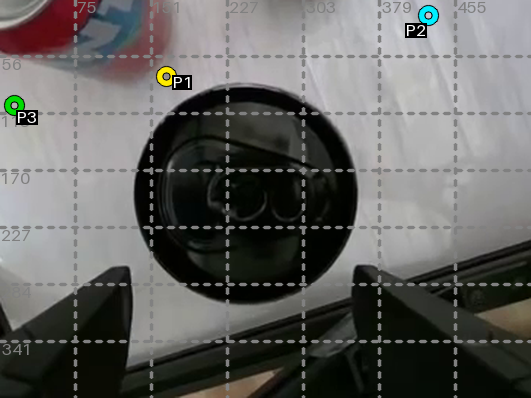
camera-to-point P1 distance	26.5 cm
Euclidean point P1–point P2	14.0 cm
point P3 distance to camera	27.0 cm
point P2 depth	25.7 cm
